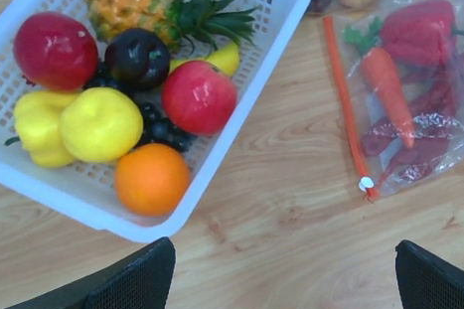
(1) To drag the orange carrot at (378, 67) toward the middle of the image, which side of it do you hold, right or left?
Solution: Left.
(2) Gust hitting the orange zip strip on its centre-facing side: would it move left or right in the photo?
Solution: Right.
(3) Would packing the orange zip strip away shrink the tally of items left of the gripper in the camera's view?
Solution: No.
